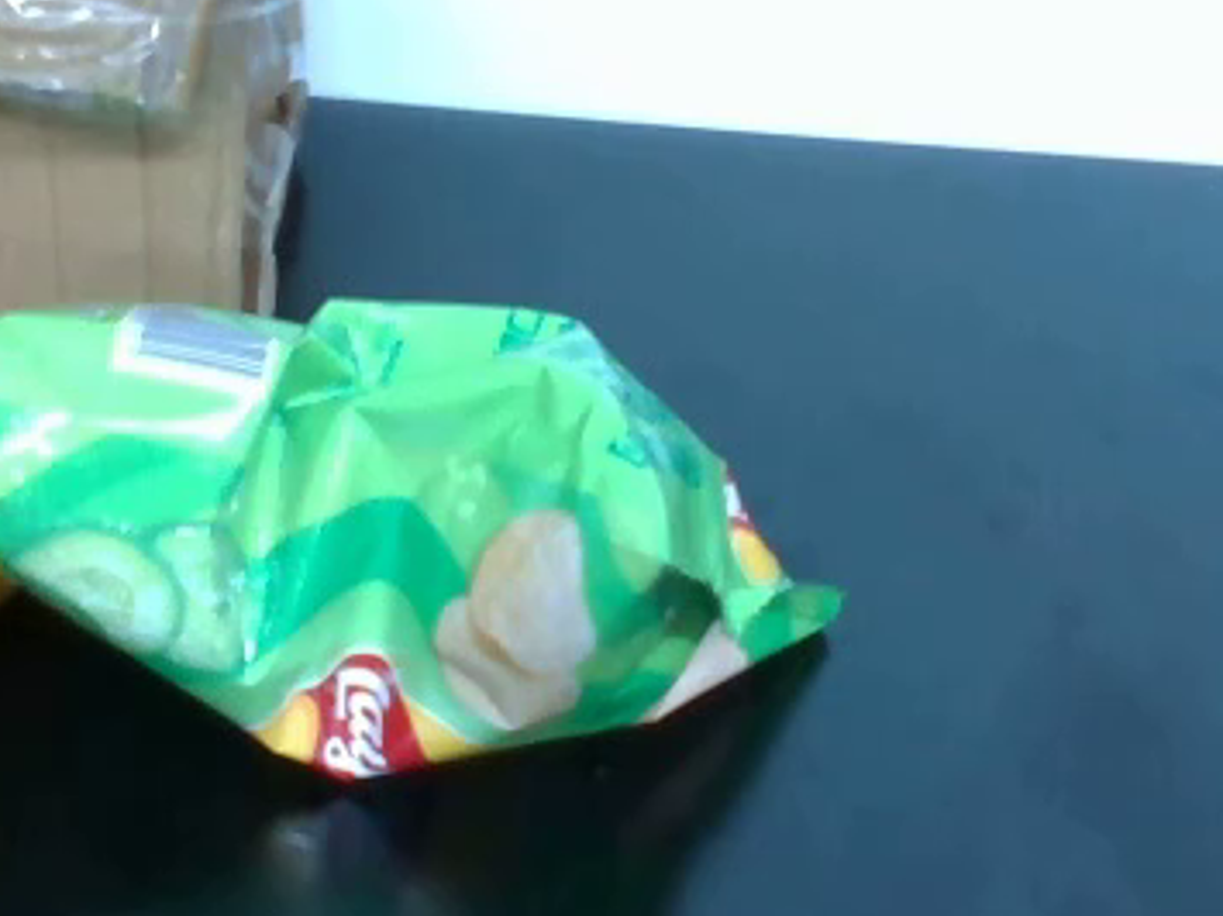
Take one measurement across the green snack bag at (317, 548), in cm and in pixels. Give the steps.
Real span ≈ 8.6 cm
Endpoints: (313, 318), (321, 769)
Span in the image = √((321 - 313)² + (769 - 318)²) = 451 px
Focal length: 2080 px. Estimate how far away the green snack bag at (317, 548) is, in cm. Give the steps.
Distance = focal length · real span / span in the image = 2080 · 8.6 / 451 = 39.7 cm
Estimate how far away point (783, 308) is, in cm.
54.2
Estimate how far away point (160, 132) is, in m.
0.418
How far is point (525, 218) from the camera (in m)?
0.563
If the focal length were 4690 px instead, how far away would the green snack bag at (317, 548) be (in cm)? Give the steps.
Distance = focal length · real span / span in the image = 4690 · 8.6 / 451 = 89.4 cm
